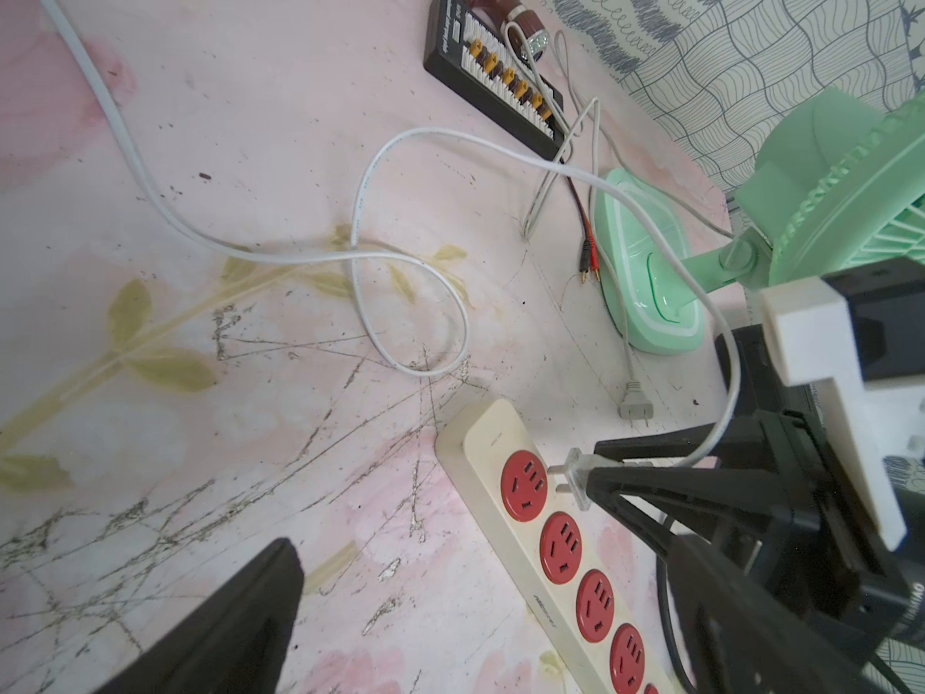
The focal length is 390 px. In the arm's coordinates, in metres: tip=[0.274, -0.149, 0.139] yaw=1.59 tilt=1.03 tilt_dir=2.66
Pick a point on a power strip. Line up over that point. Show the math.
Power strip: pixel (481, 429)
Spot straight below the gripper: (325, 532)
Offset right in the image: about 0.069 m
Offset up in the image: about 0.048 m
Image right, in the arm's axes = (cos(yaw), sin(yaw)) = (cos(1.59), sin(1.59)) = (-0.019, 1.000)
Image up, in the arm's axes = (-sin(yaw), cos(yaw)) = (-1.000, -0.019)
Move = offset right * image right + offset up * image up = 0.069 * (-0.019, 1.000) + 0.048 * (-1.000, -0.019) = (-0.049, 0.068) m
New position = tip + move = (0.274, -0.149) + (-0.049, 0.068) = (0.225, -0.081) m
Length of the move = sqrt((-0.049)^2 + 0.068^2) = 0.084 m
Lined up before the move (within 0.02 m)? 0.084 >= 0.02, so no
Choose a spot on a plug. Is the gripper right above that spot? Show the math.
Plug: pixel (576, 478)
Spot straight below the gripper: (325, 532)
Offset right in the image: about 0.106 m
Offset up in the image: about 0.023 m
Image right, in the arm's axes = (cos(yaw), sin(yaw)) = (cos(1.59), sin(1.59)) = (-0.019, 1.000)
Image up, in the arm's axes = (-sin(yaw), cos(yaw)) = (-1.000, -0.019)
Move = offset right * image right + offset up * image up = 0.106 * (-0.019, 1.000) + 0.023 * (-1.000, -0.019) = (-0.025, 0.106) m
New position = tip + move = (0.274, -0.149) + (-0.025, 0.106) = (0.249, -0.043) m
Length of the move = sqrt((-0.025)^2 + 0.106^2) = 0.109 m
Lined up (within 0.02 m)? 0.109 >= 0.02, so no
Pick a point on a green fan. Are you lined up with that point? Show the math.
Green fan: pixel (659, 289)
Spot straight below the gripper: (325, 532)
Offset right in the image: about 0.311 m
Offset up in the image: about 0.211 m
Image right, in the arm's axes = (cos(yaw), sin(yaw)) = (cos(1.59), sin(1.59)) = (-0.019, 1.000)
Image up, in the arm's axes = (-sin(yaw), cos(yaw)) = (-1.000, -0.019)
Move = offset right * image right + offset up * image up = 0.311 * (-0.019, 1.000) + 0.211 * (-1.000, -0.019) = (-0.217, 0.307) m
New position = tip + move = (0.274, -0.149) + (-0.217, 0.307) = (0.057, 0.158) m
Length of the move = sqrt((-0.217)^2 + 0.307^2) = 0.376 m
Lined up (within 0.02 m)? 0.376 >= 0.02, so no
